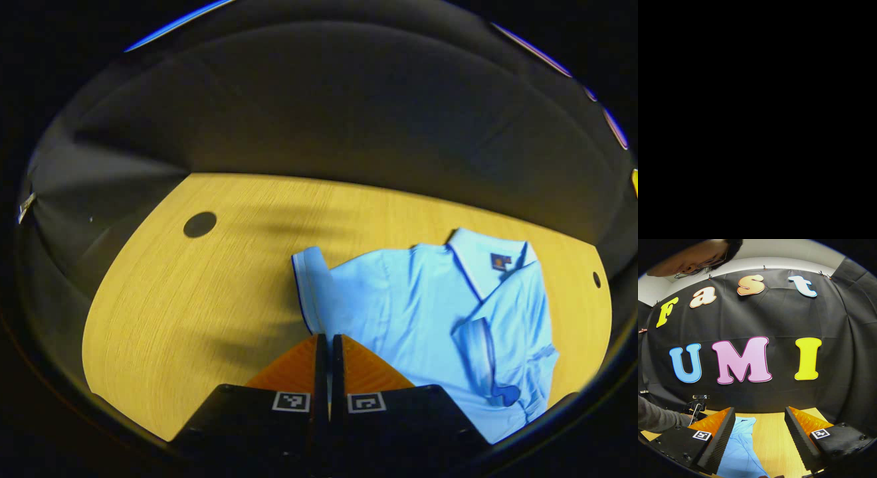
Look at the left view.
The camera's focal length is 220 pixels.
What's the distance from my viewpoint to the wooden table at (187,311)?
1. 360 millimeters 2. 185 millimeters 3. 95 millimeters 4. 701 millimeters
2. 185 millimeters
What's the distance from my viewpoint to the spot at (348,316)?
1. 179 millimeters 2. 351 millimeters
1. 179 millimeters
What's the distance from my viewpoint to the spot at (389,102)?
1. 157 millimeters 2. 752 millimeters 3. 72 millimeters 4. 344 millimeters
1. 157 millimeters
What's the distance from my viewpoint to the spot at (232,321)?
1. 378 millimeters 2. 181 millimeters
2. 181 millimeters
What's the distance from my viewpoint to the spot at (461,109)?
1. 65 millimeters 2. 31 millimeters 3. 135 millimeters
3. 135 millimeters
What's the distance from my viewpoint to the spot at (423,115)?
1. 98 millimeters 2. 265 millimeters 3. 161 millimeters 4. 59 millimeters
3. 161 millimeters
